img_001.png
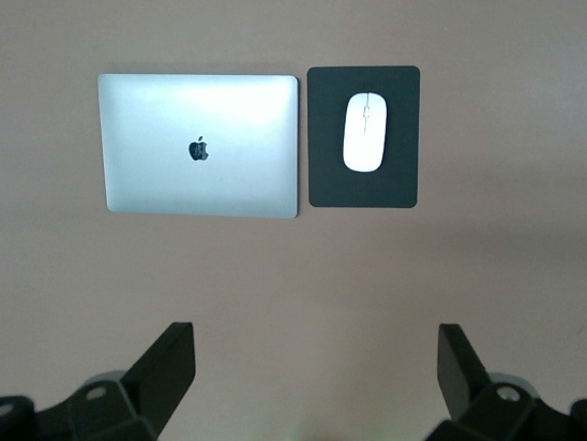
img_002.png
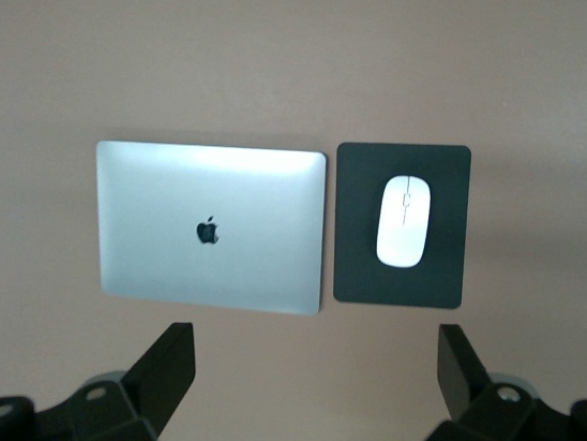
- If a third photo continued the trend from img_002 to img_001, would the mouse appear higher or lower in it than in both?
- Higher
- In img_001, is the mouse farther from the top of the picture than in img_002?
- No
